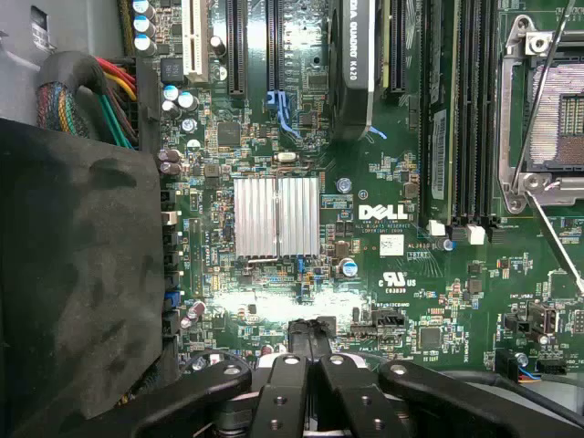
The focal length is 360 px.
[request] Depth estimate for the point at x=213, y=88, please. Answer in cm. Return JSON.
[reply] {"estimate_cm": 25}
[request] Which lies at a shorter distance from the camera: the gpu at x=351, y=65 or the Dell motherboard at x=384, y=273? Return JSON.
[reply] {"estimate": "gpu"}
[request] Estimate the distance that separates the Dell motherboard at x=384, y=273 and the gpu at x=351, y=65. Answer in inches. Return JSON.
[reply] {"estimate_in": 5}
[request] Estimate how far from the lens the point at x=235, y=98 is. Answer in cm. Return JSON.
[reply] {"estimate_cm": 25}
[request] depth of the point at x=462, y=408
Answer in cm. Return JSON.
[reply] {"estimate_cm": 8}
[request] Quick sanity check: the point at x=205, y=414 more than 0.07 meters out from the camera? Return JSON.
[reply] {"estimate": true}
